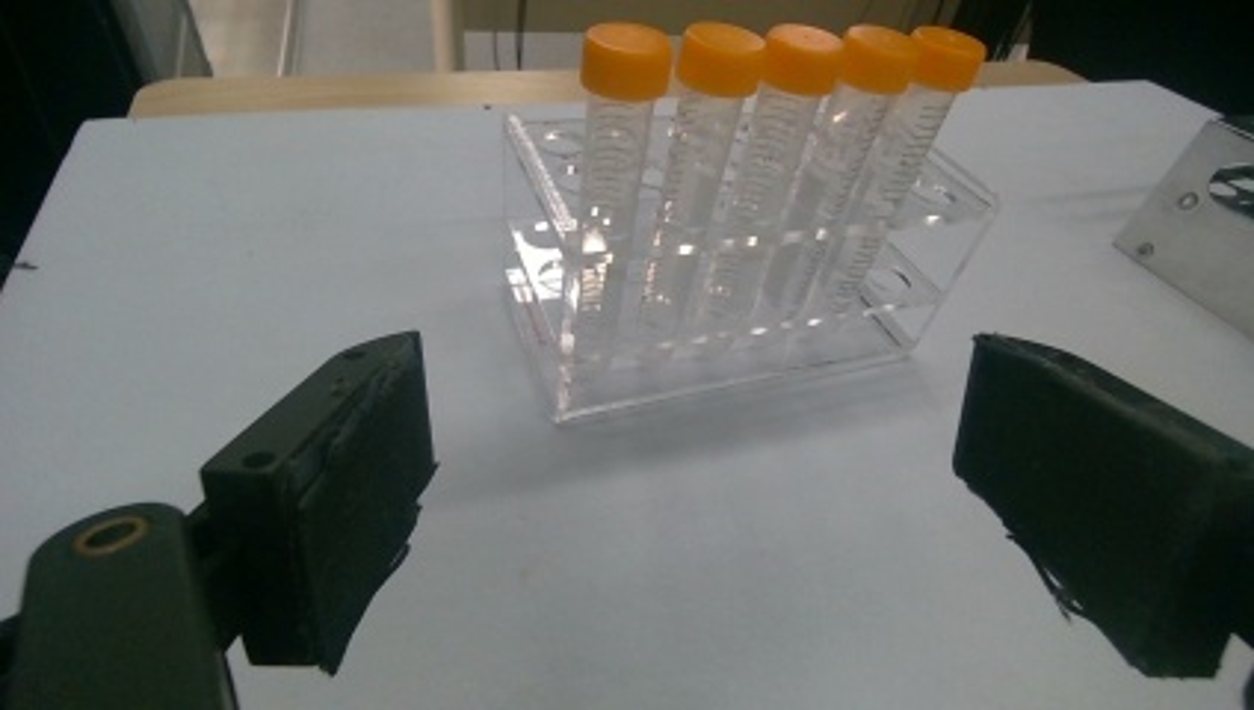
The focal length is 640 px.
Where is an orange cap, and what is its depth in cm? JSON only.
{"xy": [625, 72], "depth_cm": 14.3}
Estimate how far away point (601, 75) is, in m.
0.145
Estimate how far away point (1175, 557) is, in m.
0.066
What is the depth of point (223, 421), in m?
0.204
